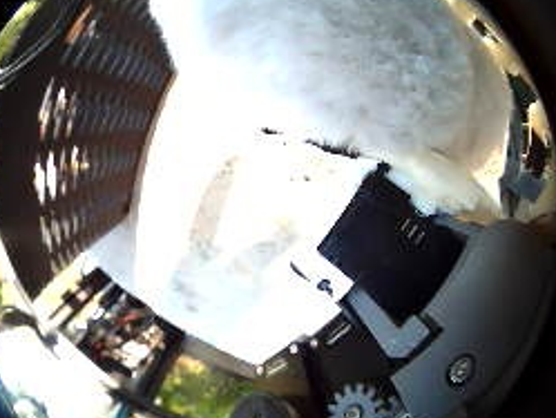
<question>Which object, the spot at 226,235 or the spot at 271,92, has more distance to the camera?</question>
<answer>The spot at 226,235.</answer>
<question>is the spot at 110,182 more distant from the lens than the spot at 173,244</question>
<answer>No.</answer>
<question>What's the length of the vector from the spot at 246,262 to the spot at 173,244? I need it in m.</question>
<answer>About 0.088 metres.</answer>
